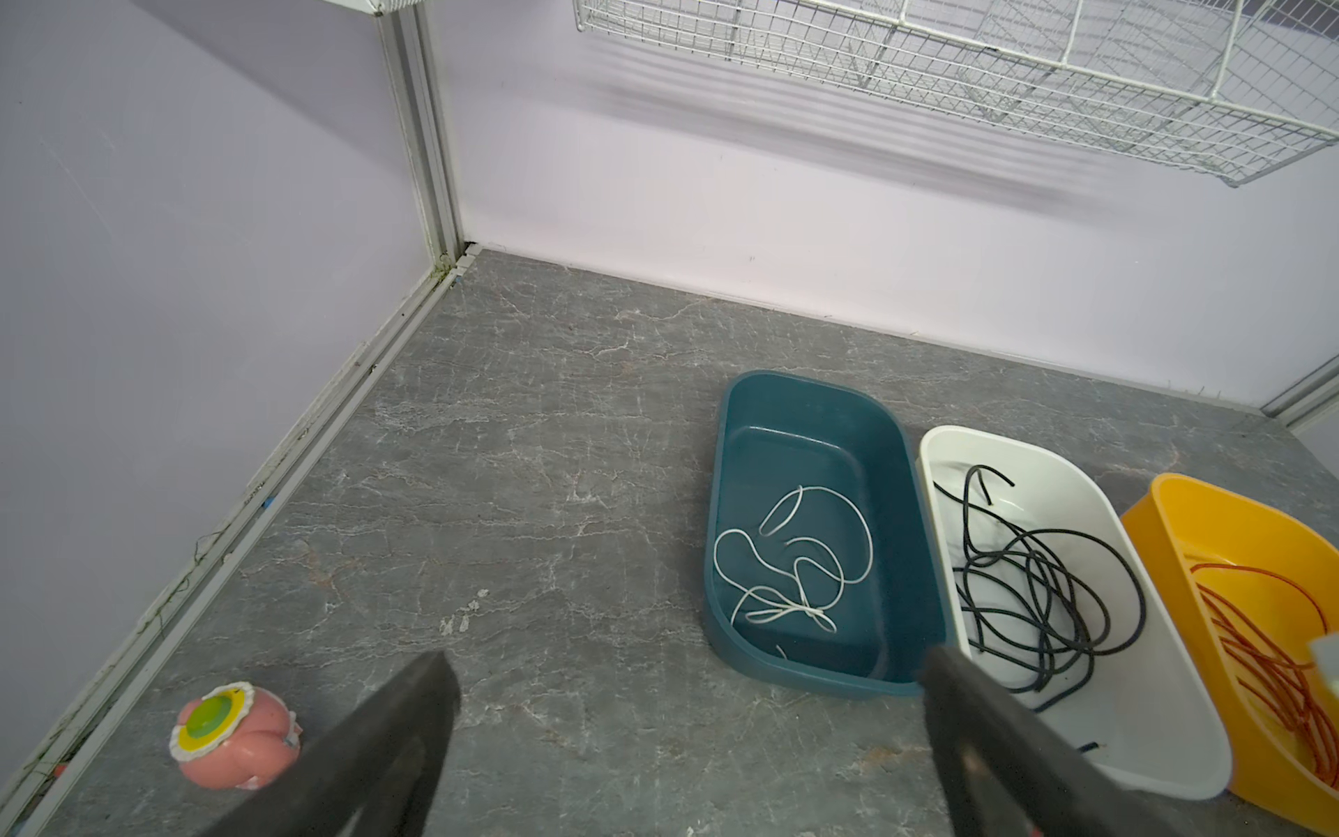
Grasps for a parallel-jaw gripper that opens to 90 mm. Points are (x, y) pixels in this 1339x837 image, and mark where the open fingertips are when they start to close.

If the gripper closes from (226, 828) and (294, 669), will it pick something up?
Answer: Yes

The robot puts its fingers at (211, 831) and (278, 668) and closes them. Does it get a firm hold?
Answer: Yes

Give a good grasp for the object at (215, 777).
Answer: [[191, 819], [297, 677]]

